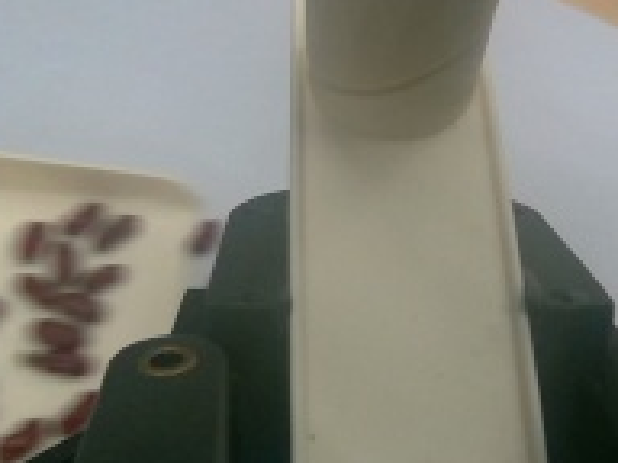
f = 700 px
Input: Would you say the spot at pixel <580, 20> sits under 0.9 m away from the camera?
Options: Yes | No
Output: Yes
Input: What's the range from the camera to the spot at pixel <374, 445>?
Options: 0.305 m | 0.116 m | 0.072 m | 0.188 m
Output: 0.072 m
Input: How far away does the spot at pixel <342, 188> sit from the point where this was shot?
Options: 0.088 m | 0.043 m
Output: 0.088 m
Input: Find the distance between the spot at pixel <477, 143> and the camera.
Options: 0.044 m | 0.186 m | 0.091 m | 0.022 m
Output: 0.091 m
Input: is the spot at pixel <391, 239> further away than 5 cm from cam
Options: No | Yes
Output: Yes
